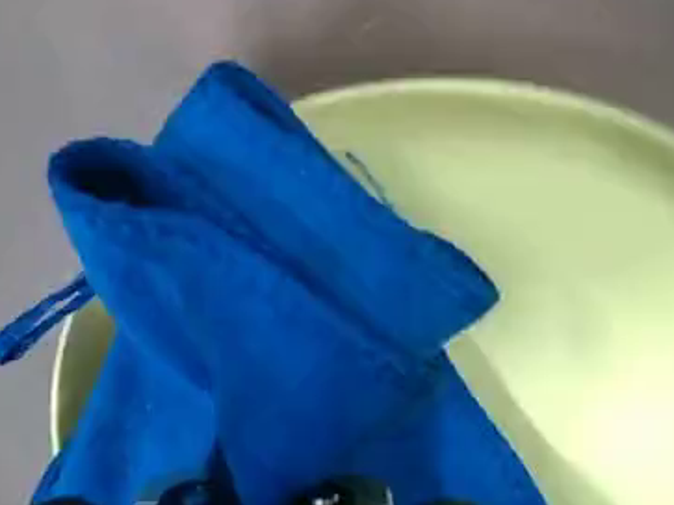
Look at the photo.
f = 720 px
lens-to-plate at pixel (650, 349) distance ... 16.5 centimeters
the blue cloth at pixel (281, 314)/the spot at pixel (518, 385) closer to camera ... The blue cloth at pixel (281, 314)
depth to the spot at pixel (565, 175) ... 15.3 centimeters
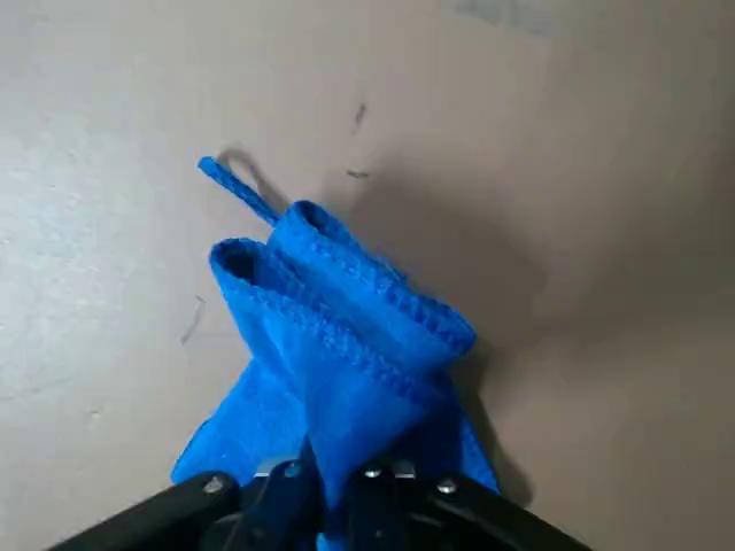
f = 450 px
lens-to-spot at pixel (48, 410) distance ... 17.8 centimeters
the spot at pixel (370, 456)/the spot at pixel (496, 527) closer to camera ... The spot at pixel (496, 527)
depth to the spot at pixel (690, 417) ... 17.3 centimeters
